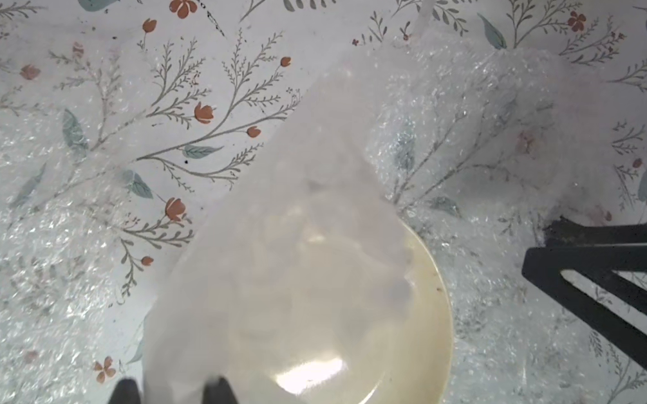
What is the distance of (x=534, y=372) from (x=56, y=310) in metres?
0.29

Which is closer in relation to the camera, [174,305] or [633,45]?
[174,305]

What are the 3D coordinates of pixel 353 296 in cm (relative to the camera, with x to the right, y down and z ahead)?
(1.3, 5.0, 27.4)

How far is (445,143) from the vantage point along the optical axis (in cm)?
30.2

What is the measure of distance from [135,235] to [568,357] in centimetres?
28.8

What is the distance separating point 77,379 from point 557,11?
36.3 cm

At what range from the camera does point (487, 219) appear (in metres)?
0.32

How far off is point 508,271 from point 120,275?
0.790 ft

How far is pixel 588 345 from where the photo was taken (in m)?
0.36

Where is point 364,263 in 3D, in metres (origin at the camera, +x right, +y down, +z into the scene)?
(0.019, 0.032, 0.276)

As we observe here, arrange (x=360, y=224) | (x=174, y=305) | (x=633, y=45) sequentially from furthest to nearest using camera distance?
(x=633, y=45) > (x=360, y=224) > (x=174, y=305)

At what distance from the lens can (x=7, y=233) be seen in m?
0.18

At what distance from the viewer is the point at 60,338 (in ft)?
0.65

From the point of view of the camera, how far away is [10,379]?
0.19 m

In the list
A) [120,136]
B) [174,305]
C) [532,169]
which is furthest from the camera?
[532,169]

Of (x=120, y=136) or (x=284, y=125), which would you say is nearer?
(x=120, y=136)

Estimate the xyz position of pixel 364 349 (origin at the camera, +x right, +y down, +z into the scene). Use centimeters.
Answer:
(1.9, 7.9, 28.1)

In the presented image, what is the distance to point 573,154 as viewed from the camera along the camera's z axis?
13.66 inches

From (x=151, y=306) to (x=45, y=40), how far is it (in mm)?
144

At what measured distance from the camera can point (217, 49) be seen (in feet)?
0.75

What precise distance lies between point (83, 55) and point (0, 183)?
76mm

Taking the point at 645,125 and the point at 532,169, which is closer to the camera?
the point at 532,169

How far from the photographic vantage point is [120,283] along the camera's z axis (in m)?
0.21
